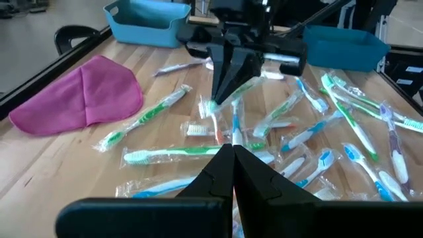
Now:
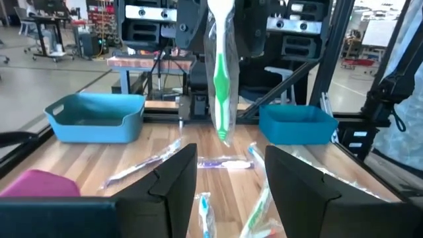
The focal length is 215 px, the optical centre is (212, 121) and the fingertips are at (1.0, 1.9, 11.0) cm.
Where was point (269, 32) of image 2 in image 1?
out of view
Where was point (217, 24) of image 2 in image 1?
out of view
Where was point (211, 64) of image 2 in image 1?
out of view
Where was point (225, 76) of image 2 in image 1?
out of view
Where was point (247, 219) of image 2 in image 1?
[272, 111]
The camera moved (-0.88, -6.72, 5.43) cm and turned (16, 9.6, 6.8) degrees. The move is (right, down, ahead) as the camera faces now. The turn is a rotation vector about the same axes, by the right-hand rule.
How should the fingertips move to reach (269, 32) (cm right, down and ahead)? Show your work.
Same point in image 1: out of view, so can't triangulate
Estimated depth: about 19.3 cm
Right of the camera = (x - centre x) * depth / focal length = (269 - 212) * 19.3 / 215 = 5.1 cm
Down from the camera = (y - centre y) * depth / focal length = (32 - 121) * 19.3 / 215 = -8.0 cm
From the fingertips = (right, down, depth) - fingertips = (5.1, -8.0, 19.3) - (1.0, 1.9, 11.0) = (4.1, -9.9, 8.3) cm
Between the fingers? no
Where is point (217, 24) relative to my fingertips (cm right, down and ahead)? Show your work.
Same point in image 1: out of view, so can't triangulate
Estimated depth: about 12.2 cm
Right of the camera = (x - centre x) * depth / focal length = (217 - 212) * 12.2 / 215 = 0.3 cm
Down from the camera = (y - centre y) * depth / focal length = (24 - 121) * 12.2 / 215 = -5.5 cm
From the fingertips = (right, down, depth) - fingertips = (0.3, -5.5, 12.2) - (1.0, 1.9, 11.0) = (-0.7, -7.4, 1.2) cm
Between the fingers? no
